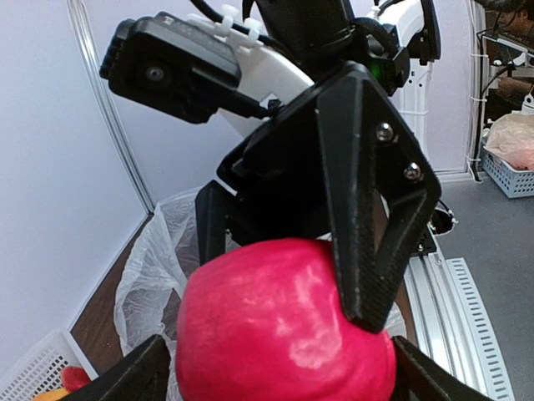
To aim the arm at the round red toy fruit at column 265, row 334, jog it 0.1in left and 1.4in up.
